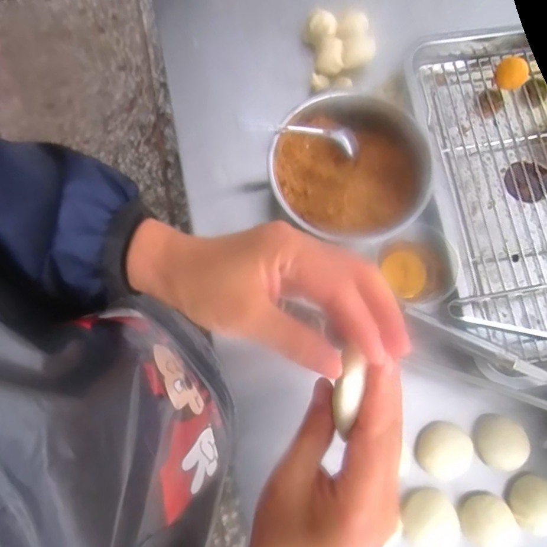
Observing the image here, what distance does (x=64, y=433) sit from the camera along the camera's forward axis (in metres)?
0.16

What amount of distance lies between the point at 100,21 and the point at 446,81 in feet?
5.05

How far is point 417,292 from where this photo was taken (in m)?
0.52

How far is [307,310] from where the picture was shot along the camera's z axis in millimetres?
217

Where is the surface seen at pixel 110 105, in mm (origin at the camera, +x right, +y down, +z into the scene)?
(-566, -585, 1556)

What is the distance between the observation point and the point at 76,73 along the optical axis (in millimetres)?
1653

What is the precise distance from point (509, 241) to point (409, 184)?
0.501 feet

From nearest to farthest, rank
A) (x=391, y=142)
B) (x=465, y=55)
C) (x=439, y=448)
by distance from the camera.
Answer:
(x=439, y=448) < (x=391, y=142) < (x=465, y=55)

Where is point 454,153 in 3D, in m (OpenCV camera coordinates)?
(0.232, -0.154, 0.574)

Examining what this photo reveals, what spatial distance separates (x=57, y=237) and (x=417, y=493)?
0.45 m

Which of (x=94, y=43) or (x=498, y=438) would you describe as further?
(x=94, y=43)

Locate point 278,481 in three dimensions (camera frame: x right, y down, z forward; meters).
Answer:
(0.003, 0.106, 0.229)

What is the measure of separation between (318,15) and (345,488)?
580 millimetres

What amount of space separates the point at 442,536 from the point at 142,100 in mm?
1525

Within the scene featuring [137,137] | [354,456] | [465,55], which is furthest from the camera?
[137,137]

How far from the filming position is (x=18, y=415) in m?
0.15

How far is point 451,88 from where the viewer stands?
1.959 feet

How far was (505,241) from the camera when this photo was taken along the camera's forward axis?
54.7 centimetres

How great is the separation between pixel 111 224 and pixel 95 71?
1650 millimetres

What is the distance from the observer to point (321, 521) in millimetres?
205

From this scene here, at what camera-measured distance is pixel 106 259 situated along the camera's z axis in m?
0.24

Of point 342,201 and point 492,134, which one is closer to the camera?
point 342,201
